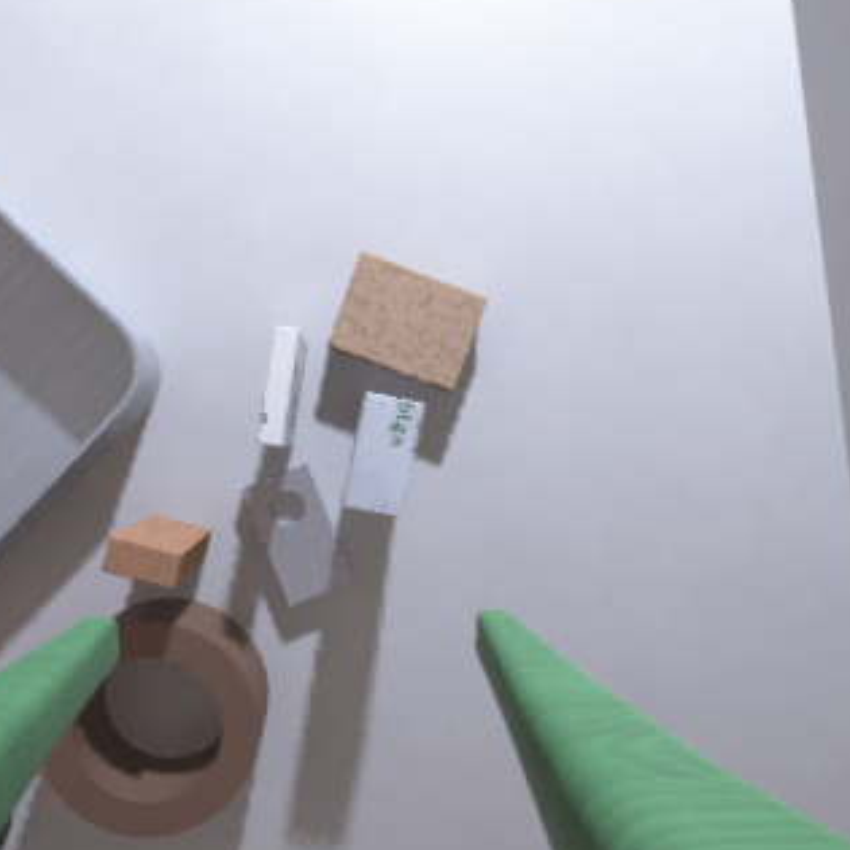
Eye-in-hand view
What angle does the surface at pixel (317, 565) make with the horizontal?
0°
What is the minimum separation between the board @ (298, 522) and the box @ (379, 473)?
14 mm
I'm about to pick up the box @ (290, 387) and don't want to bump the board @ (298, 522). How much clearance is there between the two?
13 mm
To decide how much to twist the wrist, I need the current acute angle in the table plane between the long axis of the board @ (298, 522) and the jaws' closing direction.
69°
